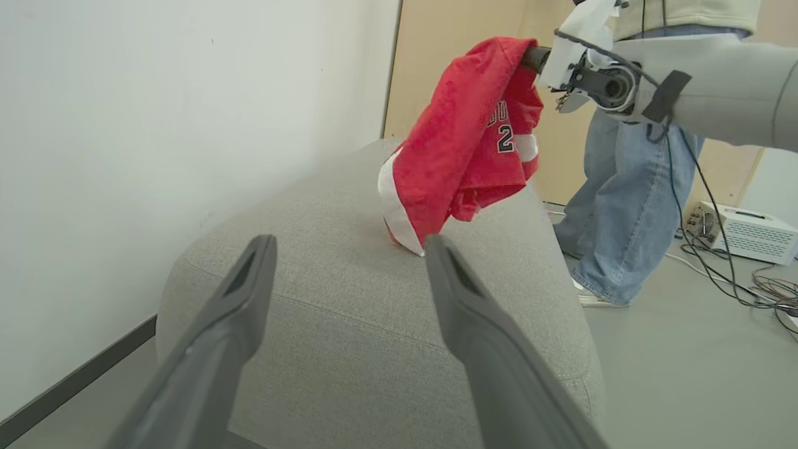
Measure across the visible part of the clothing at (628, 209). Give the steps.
True size ≈ 27.6 cm
Edges: (577, 192), (678, 226)
Apparent size = √((678 − 577)² + (226 − 192)²) = 107 px
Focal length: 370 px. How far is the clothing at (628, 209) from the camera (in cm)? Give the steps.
Distance from the camera = focal length × true size / apparent size = 370 × 27.6 / 107 = 95.4 cm
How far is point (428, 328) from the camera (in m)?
0.379
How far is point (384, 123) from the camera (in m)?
2.114
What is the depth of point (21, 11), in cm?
46.5
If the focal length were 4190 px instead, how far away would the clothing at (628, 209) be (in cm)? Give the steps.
Distance from the camera = focal length × true size / apparent size = 4190 × 27.6 / 107 = 1080.8 cm
